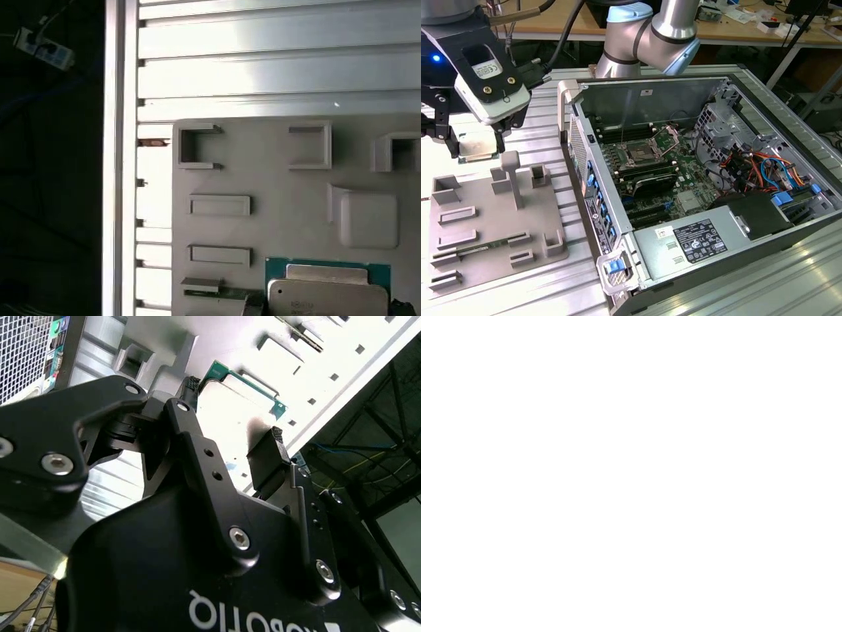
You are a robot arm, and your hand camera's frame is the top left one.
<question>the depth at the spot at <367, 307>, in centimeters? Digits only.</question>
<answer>15.2</answer>
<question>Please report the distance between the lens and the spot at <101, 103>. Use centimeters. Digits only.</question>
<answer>125.5</answer>
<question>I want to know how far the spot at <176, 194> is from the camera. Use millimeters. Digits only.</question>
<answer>375</answer>
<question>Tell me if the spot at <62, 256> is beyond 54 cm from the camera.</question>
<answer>yes</answer>
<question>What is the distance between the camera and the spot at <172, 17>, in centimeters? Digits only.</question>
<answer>39.0</answer>
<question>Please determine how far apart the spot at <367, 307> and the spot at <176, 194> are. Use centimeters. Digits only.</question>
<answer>24.2</answer>
